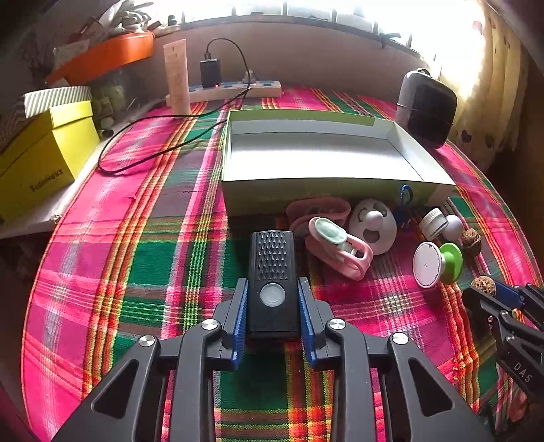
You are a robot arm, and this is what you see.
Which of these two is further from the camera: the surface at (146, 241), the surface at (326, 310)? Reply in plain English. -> Of the surface at (146, 241) and the surface at (326, 310), the more distant from the viewpoint is the surface at (146, 241).
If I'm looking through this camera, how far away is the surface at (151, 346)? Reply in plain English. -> The camera sees the surface at (151, 346) at a depth of 6.0 centimetres.
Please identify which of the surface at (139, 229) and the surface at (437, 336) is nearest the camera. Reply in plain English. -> The nearer to the camera, of the surface at (139, 229) and the surface at (437, 336), is the surface at (437, 336).
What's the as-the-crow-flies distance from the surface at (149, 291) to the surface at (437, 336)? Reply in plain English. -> The surface at (149, 291) and the surface at (437, 336) sit about 20.8 centimetres from each other.
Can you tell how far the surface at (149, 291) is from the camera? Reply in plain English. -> Measured from the camera, the surface at (149, 291) is 12.2 centimetres away.
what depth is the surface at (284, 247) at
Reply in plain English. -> The distance between the lens and the surface at (284, 247) is 12.2 centimetres.
